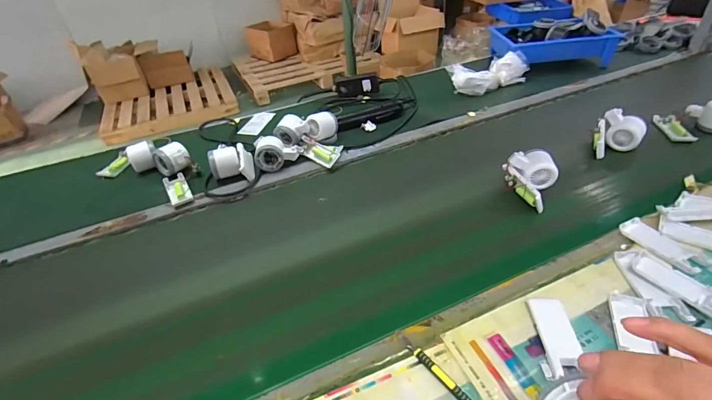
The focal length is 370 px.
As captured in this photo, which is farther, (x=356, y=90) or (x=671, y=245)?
(x=356, y=90)

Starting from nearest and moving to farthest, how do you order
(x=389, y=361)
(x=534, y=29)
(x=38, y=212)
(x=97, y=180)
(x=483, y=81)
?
(x=389, y=361)
(x=38, y=212)
(x=97, y=180)
(x=483, y=81)
(x=534, y=29)

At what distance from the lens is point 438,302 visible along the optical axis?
541 mm

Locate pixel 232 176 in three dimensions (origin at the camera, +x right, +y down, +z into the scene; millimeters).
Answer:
(-254, -49, 772)

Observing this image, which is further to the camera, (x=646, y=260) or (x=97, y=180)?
(x=97, y=180)

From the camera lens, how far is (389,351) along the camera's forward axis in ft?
1.451

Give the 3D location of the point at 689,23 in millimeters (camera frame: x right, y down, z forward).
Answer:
(1034, -547, 1173)

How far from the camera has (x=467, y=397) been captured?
390 mm

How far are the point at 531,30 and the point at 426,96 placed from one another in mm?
409

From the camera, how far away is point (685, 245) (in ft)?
1.745

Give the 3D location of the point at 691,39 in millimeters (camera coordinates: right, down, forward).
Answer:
(1001, -481, 1129)

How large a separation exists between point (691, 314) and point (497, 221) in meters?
0.259

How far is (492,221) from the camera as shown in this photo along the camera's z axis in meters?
0.621

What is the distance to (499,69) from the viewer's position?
1.007 m

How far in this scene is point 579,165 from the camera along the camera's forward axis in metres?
0.733

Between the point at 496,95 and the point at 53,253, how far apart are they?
1032 mm

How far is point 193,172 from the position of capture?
79.1 cm

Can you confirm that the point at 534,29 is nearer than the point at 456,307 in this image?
No

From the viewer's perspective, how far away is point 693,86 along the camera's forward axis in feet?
3.233

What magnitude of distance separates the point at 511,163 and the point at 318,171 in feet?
1.222

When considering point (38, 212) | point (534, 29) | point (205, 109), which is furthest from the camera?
point (205, 109)

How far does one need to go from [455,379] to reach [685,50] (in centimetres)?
128.6

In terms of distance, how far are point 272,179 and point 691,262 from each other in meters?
0.686
